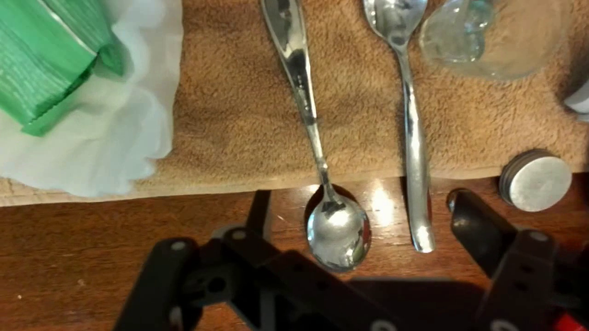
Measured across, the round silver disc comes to 4.5 centimetres.
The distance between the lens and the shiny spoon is 20.9 centimetres.
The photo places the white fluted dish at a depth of 17.8 centimetres.
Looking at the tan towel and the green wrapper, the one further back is the tan towel.
